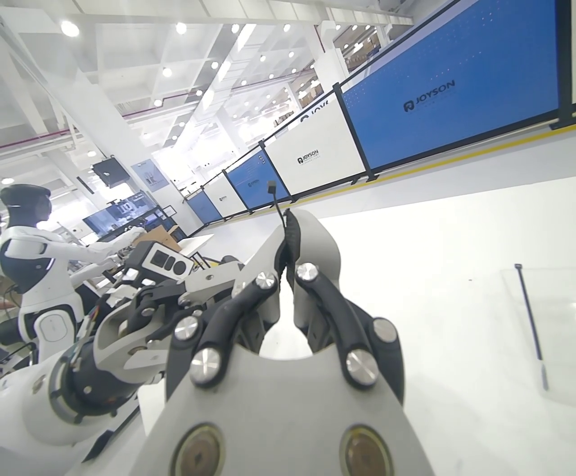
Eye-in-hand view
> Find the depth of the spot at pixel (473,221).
About 32.0 cm
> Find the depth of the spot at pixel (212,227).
About 490.4 cm
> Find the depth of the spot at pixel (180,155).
About 552.4 cm
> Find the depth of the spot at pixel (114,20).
About 346.1 cm
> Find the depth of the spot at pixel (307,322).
About 9.1 cm
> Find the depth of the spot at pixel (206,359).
About 5.9 cm
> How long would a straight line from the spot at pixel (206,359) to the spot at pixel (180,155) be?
About 658.3 cm
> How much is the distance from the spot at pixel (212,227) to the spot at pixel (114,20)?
About 408.0 cm
